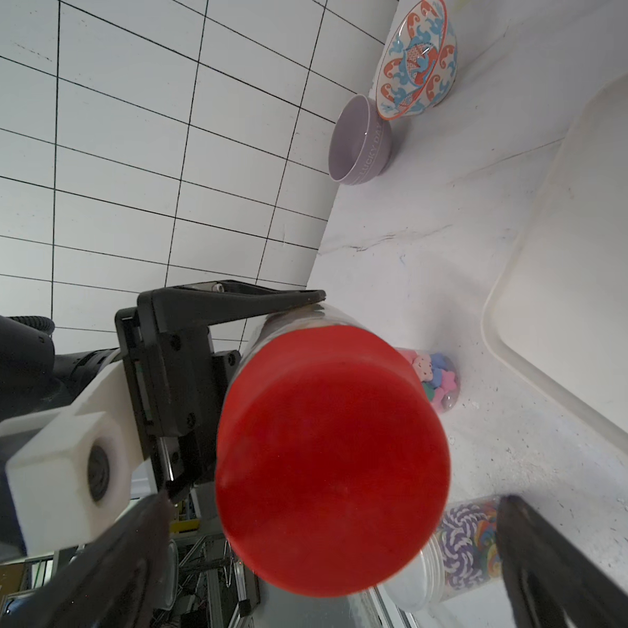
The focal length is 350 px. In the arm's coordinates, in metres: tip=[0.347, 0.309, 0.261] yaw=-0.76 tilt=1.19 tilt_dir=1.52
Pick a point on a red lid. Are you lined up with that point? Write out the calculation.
Red lid: pixel (333, 456)
Going straight down, the gripper lands at: (333, 514)
Error right in the image: about 0.014 m
Error up in the image: about 0.014 m
Image right, in the arm's axes = (cos(yaw), sin(yaw)) = (cos(-0.76), sin(-0.76)) = (0.725, -0.689)
Image up, in the arm's axes = (-sin(yaw), cos(yaw)) = (0.689, 0.725)
Move = error right * image right + error up * image up = 0.014 * (0.725, -0.689) + 0.014 * (0.689, 0.725) = (0.020, 0.001) m
Target = tip + move = (0.347, 0.309) + (0.020, 0.001) = (0.367, 0.310) m
Distance to move = sqrt(0.020^2 + 0.001^2) = 0.02002 m
Lined up (within 0.02 m)? 0.02002 >= 0.02, so no
